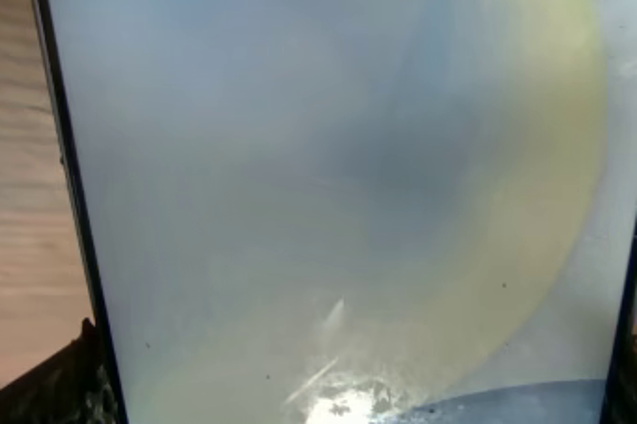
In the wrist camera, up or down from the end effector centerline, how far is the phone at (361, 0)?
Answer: The up/down move of the end effector in its own frame that lines it up with the phone at (361, 0) is 0.058 m up.
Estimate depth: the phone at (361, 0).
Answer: The depth of the phone at (361, 0) is 0.065 m.
